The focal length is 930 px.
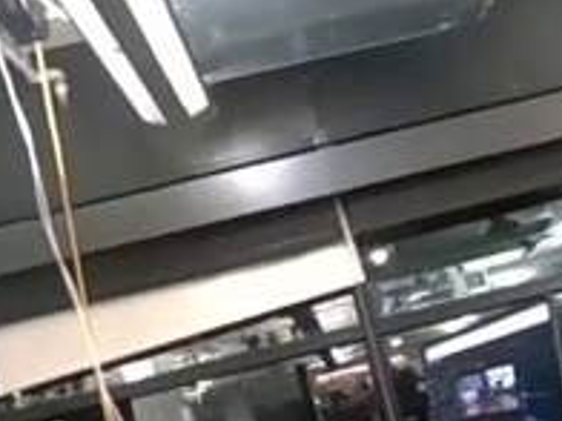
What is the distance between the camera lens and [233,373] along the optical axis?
3.644m

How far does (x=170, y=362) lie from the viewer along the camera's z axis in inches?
143.34

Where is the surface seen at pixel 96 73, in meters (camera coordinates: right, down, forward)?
(-0.691, -0.514, 3.721)

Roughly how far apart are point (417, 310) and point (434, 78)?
92.4cm

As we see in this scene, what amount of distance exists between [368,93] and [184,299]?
1.074 meters

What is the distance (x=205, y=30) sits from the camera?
11.017 ft

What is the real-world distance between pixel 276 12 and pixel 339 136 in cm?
58.3

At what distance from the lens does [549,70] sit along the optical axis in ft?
12.126

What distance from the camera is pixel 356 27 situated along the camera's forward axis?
3.516m

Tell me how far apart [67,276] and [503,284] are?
1.711m

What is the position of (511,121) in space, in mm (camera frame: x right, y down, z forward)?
(916, -347, 3663)

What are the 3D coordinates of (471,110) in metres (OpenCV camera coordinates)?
(0.761, -0.392, 3.692)

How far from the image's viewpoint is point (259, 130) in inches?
145.28

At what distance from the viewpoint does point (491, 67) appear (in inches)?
146.02

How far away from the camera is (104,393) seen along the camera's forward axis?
3418 mm

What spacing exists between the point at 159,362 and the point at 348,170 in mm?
1046

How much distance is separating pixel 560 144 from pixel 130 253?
5.741 feet

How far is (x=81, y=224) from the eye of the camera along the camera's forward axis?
11.943ft

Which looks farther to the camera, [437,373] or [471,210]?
[471,210]

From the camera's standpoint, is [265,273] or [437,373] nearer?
[437,373]
